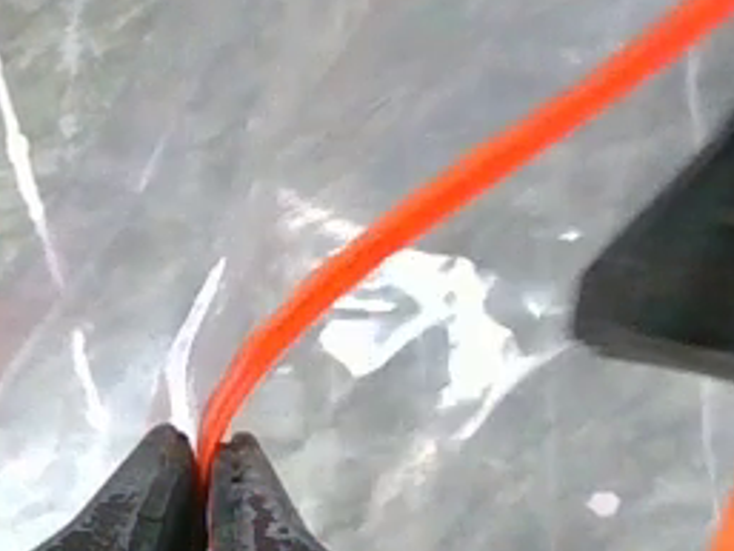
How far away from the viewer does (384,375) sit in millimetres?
333

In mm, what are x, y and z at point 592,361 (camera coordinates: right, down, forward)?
(59, 23, 332)

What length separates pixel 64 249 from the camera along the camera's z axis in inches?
13.84

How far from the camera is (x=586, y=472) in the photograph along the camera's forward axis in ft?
1.053

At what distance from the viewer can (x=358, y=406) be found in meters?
0.330

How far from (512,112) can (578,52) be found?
27 mm

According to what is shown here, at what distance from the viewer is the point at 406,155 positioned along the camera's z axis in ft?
1.174

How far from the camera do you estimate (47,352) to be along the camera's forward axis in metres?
0.340

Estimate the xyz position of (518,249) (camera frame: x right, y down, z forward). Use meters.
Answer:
(0.041, -0.007, 0.345)

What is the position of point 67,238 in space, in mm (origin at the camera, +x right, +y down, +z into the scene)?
(-88, -11, 353)

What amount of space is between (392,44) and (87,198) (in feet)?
0.334

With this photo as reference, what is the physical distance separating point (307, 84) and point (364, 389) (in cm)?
9.6

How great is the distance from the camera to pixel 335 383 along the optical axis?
1.091 ft

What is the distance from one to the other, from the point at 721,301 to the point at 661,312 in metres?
0.012

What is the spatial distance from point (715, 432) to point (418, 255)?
0.090 meters

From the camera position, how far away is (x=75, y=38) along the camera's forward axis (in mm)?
379

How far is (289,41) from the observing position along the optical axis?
37.5 centimetres
